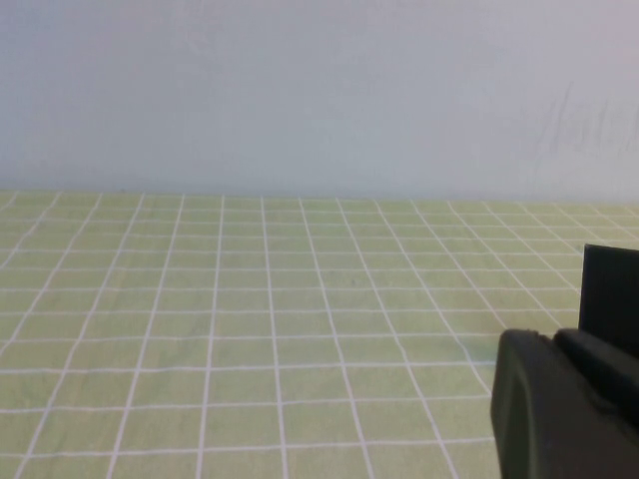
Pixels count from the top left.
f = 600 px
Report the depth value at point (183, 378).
Looking through the camera, point (183, 378) is about 0.423 m away.
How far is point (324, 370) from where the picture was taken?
The camera sees point (324, 370) at a depth of 0.441 m.
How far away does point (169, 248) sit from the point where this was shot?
Point (169, 248) is at a depth of 0.622 m.
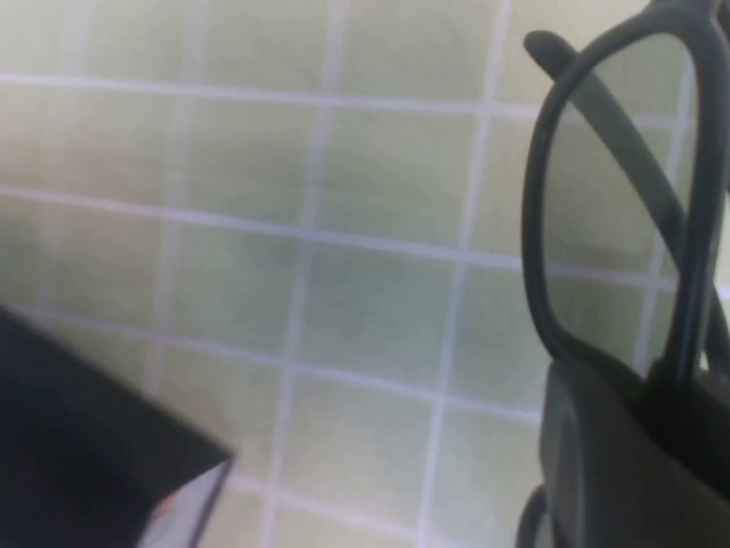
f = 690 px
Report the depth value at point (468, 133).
Looking through the camera, point (468, 133) is about 0.191 m away.
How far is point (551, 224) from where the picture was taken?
The camera sees point (551, 224) at a depth of 0.181 m.
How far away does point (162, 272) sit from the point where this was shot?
Point (162, 272) is at a depth of 0.223 m.
